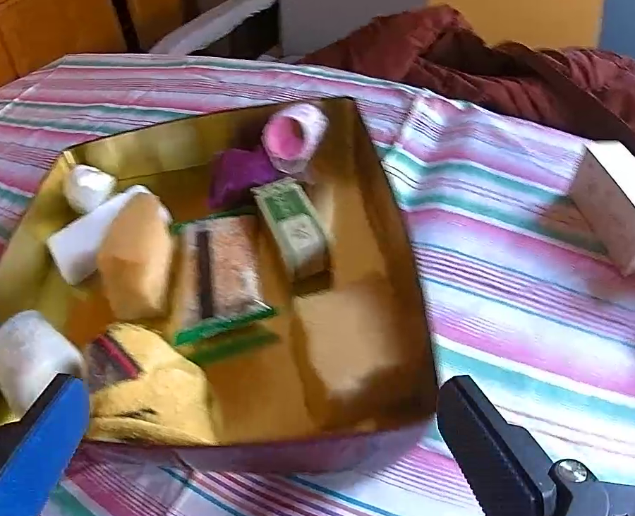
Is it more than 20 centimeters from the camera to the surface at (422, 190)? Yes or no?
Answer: yes
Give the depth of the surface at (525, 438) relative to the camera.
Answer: roughly 0.082 meters
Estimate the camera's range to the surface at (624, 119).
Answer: roughly 0.426 meters
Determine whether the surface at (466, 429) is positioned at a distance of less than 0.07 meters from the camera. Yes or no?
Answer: no
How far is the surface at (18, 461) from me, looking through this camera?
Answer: roughly 0.066 meters
